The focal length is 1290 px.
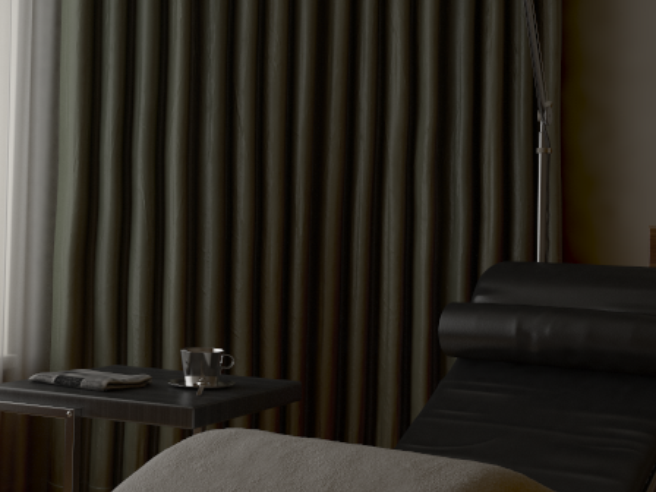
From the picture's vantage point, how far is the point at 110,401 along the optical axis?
2.63 meters

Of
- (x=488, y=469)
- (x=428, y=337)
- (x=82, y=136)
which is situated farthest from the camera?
(x=428, y=337)

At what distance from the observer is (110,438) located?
12.2 ft

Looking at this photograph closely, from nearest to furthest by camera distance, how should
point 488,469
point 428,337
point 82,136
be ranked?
point 488,469, point 82,136, point 428,337

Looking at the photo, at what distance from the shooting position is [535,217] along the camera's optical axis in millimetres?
4008

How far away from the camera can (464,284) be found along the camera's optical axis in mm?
3907

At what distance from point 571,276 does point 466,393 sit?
0.39m

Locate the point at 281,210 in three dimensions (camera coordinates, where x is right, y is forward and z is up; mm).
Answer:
(-137, 3807, 107)

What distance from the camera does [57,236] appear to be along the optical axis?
3721mm

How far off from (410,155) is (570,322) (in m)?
1.20

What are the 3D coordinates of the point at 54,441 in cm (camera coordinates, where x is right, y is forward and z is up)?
(-78, 371, -56)

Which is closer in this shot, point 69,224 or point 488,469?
point 488,469

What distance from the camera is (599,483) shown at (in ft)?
8.64

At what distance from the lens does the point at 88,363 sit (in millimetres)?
3774

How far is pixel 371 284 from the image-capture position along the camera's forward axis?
3.99 meters

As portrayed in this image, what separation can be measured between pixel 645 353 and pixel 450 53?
142cm

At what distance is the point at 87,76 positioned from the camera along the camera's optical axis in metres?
3.67

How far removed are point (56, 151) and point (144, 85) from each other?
331mm

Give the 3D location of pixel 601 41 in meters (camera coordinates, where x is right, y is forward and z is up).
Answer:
(0.86, 4.12, 0.65)

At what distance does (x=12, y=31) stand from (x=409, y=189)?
1284 mm

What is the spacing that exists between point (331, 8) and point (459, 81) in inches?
17.5

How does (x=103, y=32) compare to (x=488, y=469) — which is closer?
(x=488, y=469)

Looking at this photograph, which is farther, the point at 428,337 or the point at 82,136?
the point at 428,337
